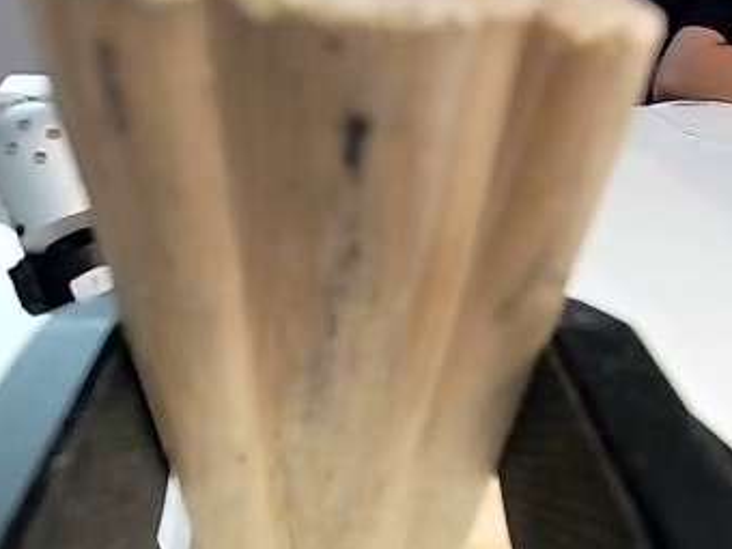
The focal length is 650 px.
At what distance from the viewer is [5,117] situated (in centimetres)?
27.2

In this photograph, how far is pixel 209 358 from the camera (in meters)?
0.064

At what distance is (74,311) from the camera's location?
7.0 centimetres

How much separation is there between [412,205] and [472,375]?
0.071ft

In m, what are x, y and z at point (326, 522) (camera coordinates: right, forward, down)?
(-0.005, 0.081, 0.031)

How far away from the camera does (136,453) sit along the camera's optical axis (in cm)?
6.8

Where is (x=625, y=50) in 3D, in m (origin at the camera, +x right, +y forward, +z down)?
(0.022, 0.057, -0.019)

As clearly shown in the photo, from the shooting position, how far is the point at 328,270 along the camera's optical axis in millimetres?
60

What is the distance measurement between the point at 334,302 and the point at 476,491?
0.037 meters

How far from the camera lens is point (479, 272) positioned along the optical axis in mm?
63

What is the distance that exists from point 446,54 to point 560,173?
16 millimetres

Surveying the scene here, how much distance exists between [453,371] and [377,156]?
0.025 meters

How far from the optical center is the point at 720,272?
0.518m

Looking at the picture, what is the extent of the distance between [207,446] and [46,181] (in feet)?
0.752

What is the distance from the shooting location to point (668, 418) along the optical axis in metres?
0.063

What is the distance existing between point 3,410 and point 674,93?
98.3 centimetres

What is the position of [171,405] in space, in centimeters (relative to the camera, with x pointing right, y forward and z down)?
(-2.1, 7.0, 1.4)

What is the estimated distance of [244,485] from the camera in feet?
0.252
